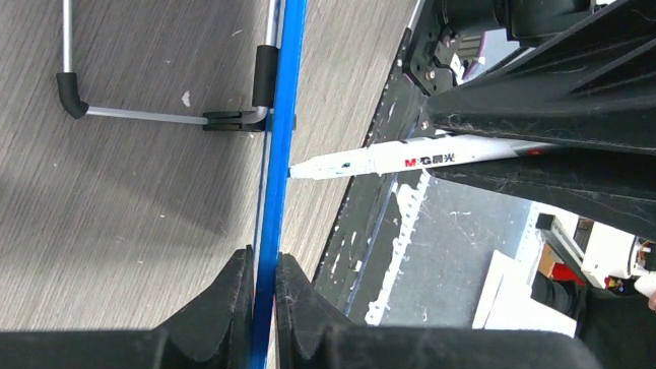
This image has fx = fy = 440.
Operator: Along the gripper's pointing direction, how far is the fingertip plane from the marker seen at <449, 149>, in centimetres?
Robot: 1.9 cm.
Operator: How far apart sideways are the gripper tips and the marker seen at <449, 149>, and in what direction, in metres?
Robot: Right: 0.059 m.
